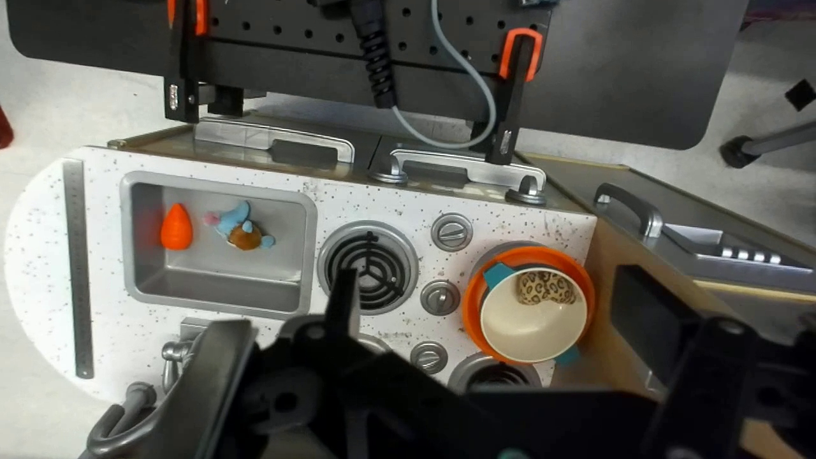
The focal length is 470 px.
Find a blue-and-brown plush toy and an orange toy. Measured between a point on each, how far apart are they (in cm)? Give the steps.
Blue-and-brown plush toy: pixel (239, 229), depth ≈ 65.0 cm
Orange toy: pixel (176, 227), depth ≈ 67.0 cm
Difference across the image ≈ 9.6 cm
Depth difference = 67.0 - 65.0 = 2.0 cm
Total distance = sqrt(difference across the image^2 + depth difference^2) = sqrt(9.6^2 + 2.0^2) = 9.8 cm
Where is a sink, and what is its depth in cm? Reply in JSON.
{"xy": [223, 290], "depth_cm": 67.8}
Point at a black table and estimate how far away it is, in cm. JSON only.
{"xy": [446, 76], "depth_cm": 38.8}
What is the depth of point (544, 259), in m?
0.556
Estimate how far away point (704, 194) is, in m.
1.169
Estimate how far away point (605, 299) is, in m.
0.549
